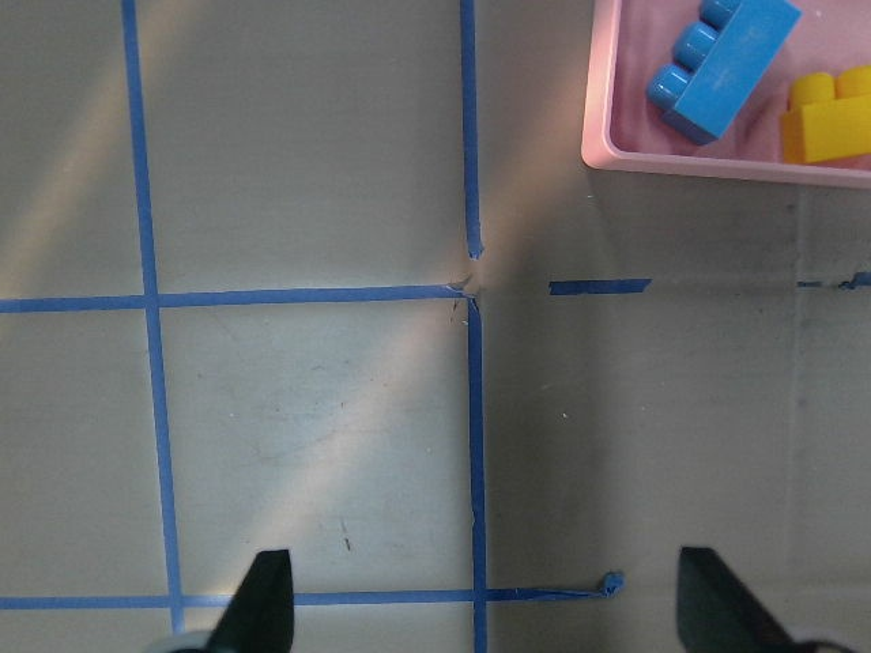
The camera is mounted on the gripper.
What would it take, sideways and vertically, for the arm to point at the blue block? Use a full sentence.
For the TCP to aim directly at the blue block, the required in-plane correction is 17.4 cm to the right and 21.0 cm up.
